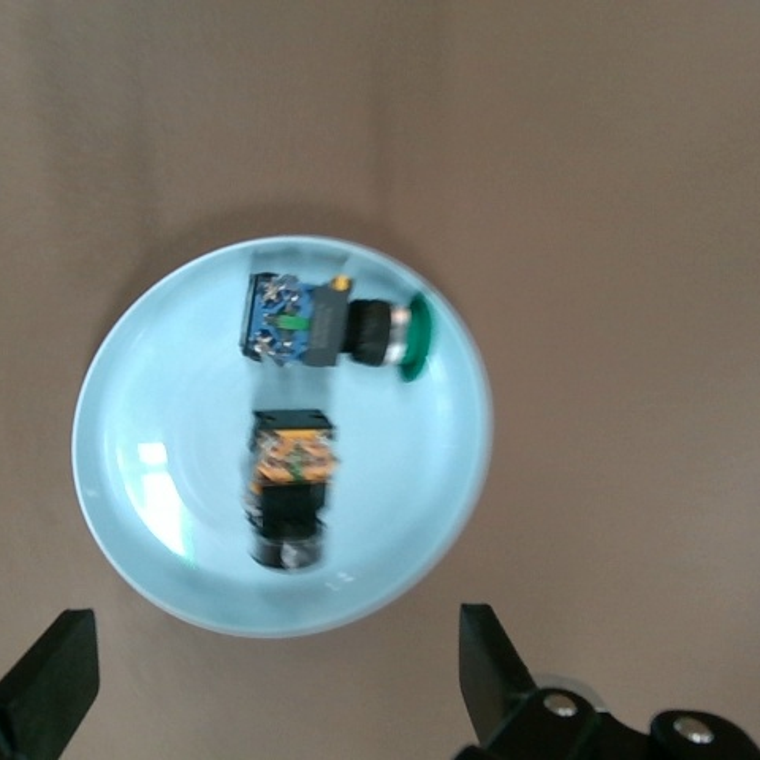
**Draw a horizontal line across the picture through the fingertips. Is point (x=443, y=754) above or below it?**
below

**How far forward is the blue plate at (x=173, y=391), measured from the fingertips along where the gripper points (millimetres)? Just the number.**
109

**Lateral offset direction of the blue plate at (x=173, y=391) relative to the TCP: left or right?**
left

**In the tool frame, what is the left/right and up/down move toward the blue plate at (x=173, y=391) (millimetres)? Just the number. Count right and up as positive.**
-54, 51

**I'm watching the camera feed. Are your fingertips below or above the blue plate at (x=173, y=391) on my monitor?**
below

